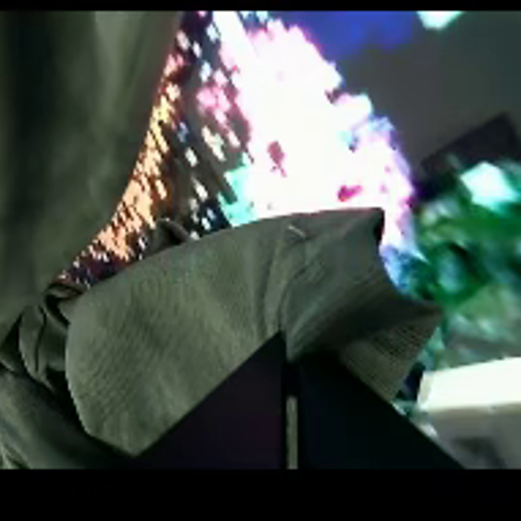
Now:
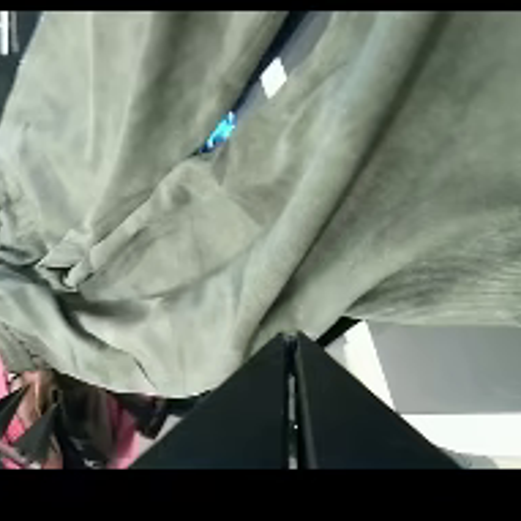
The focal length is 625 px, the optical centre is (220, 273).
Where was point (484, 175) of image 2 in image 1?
out of view
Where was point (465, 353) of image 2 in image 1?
out of view
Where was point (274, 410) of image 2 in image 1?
on the gripper
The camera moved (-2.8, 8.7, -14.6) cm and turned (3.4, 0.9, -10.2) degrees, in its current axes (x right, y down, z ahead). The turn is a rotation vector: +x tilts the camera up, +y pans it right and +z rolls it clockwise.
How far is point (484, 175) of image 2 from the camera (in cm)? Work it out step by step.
Match in image 1: out of view, so can't triangulate
Depth ≈ 27.3 cm
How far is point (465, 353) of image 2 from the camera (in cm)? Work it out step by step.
Match in image 1: out of view, so can't triangulate
Depth ≈ 30.6 cm
